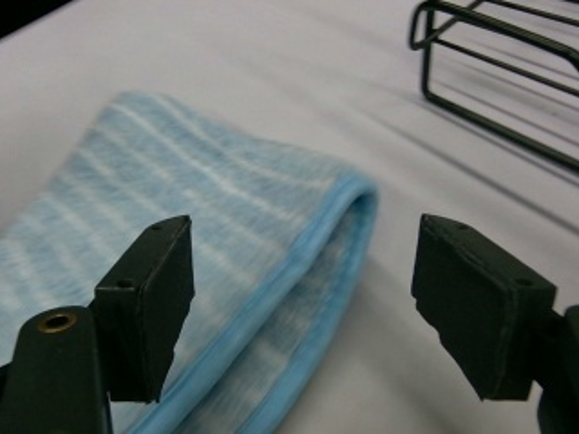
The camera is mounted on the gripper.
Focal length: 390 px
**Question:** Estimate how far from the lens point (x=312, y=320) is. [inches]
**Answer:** I'd estimate 5.4 in.

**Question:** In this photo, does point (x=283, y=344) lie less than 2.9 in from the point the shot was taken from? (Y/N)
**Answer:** N

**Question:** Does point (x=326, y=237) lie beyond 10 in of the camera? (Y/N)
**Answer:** N

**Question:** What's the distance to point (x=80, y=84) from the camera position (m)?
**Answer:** Approximately 0.276 m.

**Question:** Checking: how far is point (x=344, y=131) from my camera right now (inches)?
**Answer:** It's 7.9 in away.

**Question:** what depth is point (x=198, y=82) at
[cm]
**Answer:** The depth is 24.9 cm.

